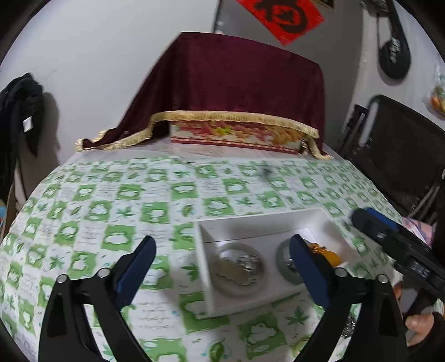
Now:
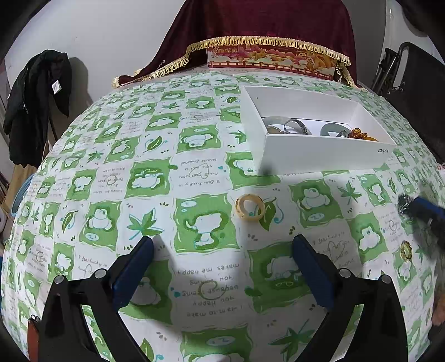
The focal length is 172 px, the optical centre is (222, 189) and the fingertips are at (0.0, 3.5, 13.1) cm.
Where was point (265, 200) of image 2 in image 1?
[215, 342]
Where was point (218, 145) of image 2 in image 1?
[171, 285]
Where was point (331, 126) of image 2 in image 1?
[287, 245]
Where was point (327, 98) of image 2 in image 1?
[284, 216]
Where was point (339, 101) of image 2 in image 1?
[297, 213]
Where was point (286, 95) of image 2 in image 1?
[241, 225]
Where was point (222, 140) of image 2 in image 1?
[174, 278]
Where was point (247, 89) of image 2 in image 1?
[201, 223]
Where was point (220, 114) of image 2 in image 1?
[174, 237]
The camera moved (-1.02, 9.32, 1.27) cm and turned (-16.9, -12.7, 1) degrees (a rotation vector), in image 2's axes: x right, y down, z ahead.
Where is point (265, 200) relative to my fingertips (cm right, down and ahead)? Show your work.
In image 1: (215, 342)
Lens distortion: too large to triangulate
Depth: about 13.2 cm
Right of the camera = (x - centre x) * depth / focal length = (265 - 222) * 13.2 / 172 = 3.3 cm
Down from the camera = (y - centre y) * depth / focal length = (200 - 189) * 13.2 / 172 = 0.8 cm
From the fingertips = (right, down, depth) - fingertips = (3.3, 0.8, 13.2) - (0.0, 3.5, 13.1) = (3.3, -2.7, 0.1) cm
Would closing now pinch that exact spot? no
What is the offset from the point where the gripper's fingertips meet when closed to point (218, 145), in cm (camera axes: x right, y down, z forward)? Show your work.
In image 1: (171, 285)
Lens distortion: too large to triangulate
Depth: about 16.8 cm
Right of the camera = (x - centre x) * depth / focal length = (218 - 222) * 16.8 / 172 = -0.4 cm
Down from the camera = (y - centre y) * depth / focal length = (145 - 189) * 16.8 / 172 = -4.3 cm
From the fingertips = (right, down, depth) - fingertips = (-0.4, -4.3, 16.8) - (0.0, 3.5, 13.1) = (-0.4, -7.8, 3.7) cm
Would closing now pinch that exact spot? no
